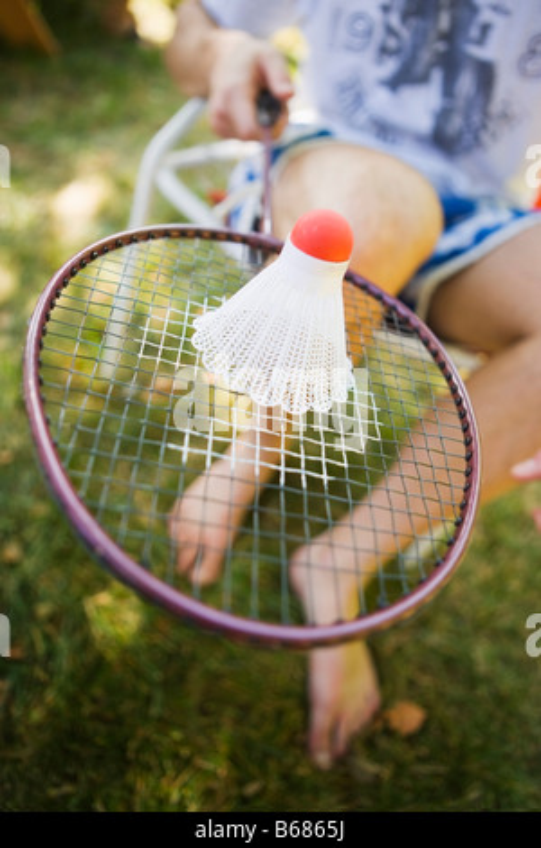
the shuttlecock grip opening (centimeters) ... 5
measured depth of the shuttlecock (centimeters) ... 39
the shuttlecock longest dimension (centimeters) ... 9
